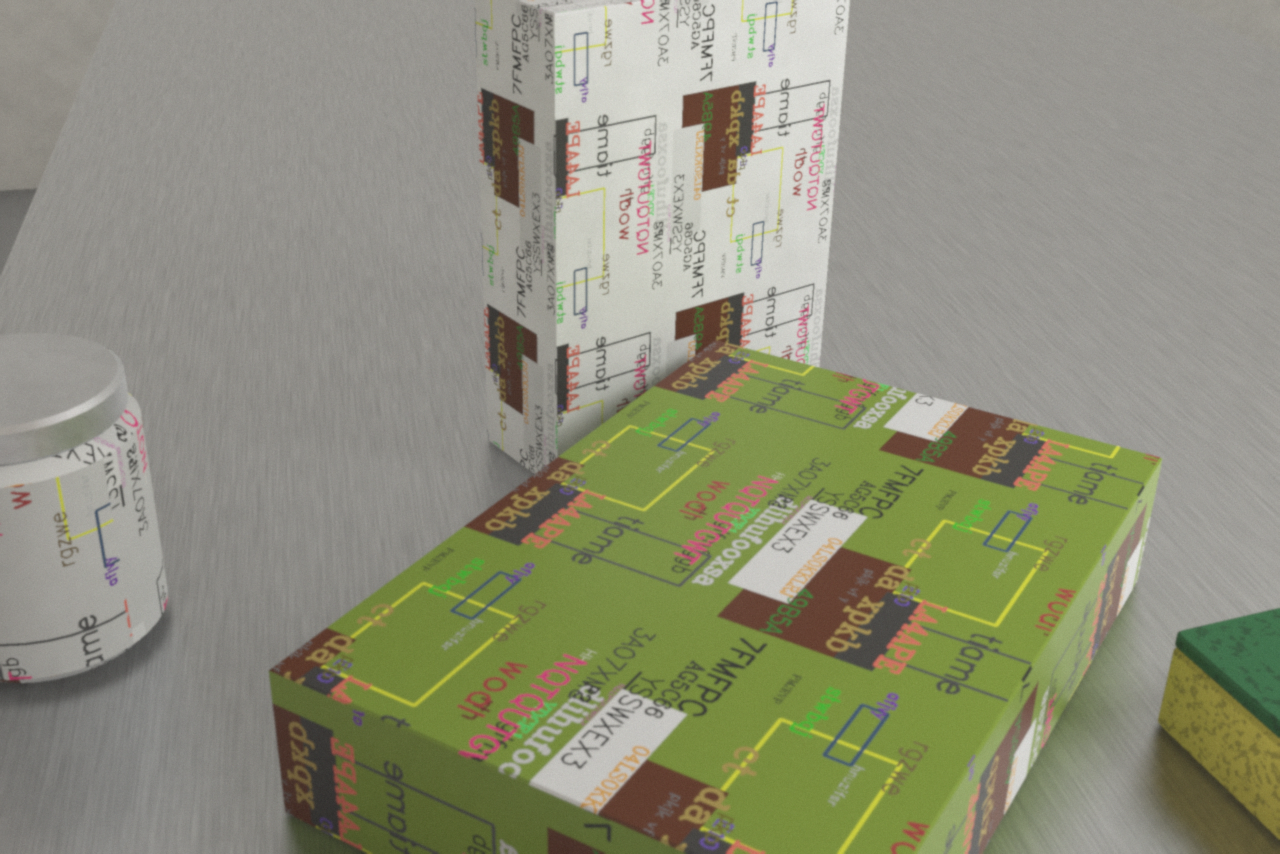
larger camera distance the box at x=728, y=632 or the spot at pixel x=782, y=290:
the spot at pixel x=782, y=290
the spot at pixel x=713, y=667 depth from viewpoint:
18.9 inches
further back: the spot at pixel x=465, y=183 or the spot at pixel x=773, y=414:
the spot at pixel x=465, y=183
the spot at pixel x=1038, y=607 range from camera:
20.2 inches
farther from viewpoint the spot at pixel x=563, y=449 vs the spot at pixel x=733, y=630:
the spot at pixel x=563, y=449
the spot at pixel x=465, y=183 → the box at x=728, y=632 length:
24.5 inches
